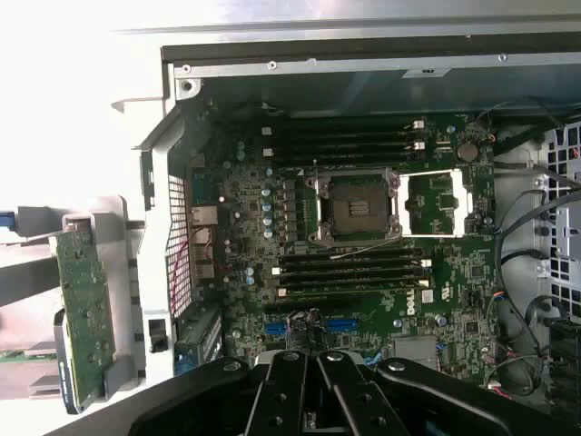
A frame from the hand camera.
i need the depth for the gpu @ 85,310
[centimetres] No need to be exact. Digits only. 31
Camera-to-motherboard @ 364,272 range? [centimetres] No need to be exact. Digits only. 36
Farther one, the open processor socket @ 354,205 or the spot at pixel 194,92? open processor socket @ 354,205
